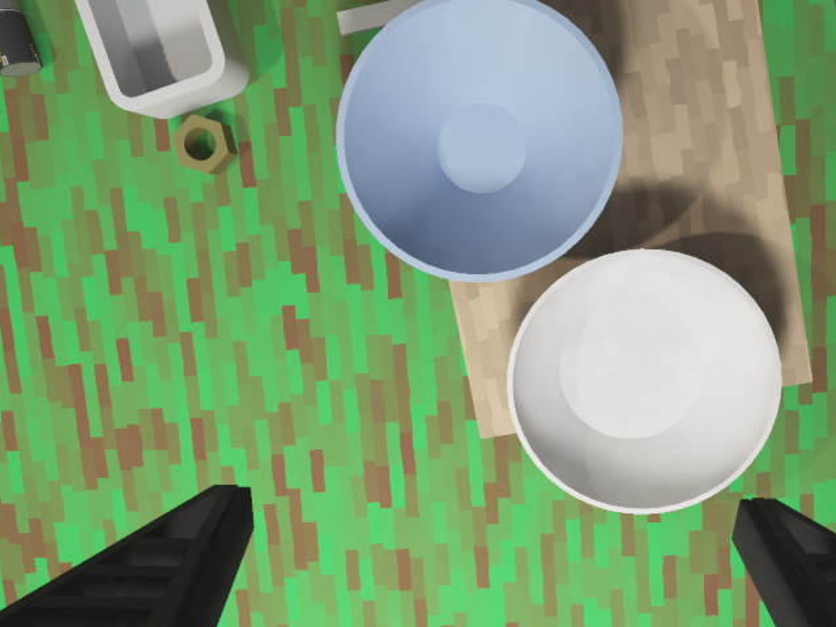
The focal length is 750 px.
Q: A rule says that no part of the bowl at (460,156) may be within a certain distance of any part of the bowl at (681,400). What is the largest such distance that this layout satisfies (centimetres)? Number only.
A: 1.8
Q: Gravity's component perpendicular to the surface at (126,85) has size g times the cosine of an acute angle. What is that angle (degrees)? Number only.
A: 90
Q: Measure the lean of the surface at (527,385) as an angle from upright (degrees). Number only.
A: 35
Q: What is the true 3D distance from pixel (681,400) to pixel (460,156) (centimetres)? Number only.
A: 20.7
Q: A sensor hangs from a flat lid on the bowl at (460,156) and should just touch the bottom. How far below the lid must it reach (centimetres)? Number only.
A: 5.9
